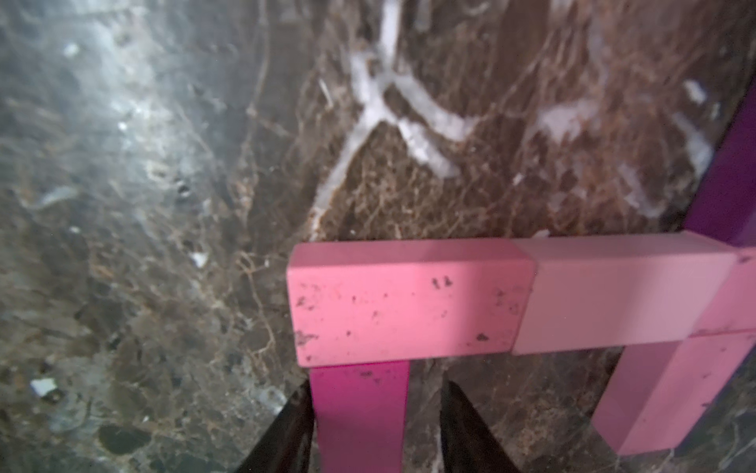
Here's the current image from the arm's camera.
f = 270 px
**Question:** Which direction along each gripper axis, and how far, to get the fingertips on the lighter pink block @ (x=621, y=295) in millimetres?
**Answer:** Move the gripper 68 mm right, 43 mm up and 2 mm back.

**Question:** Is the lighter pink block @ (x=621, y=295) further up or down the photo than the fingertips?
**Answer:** The lighter pink block @ (x=621, y=295) is further up in the photo.

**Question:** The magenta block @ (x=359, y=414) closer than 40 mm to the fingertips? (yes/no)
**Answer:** Yes

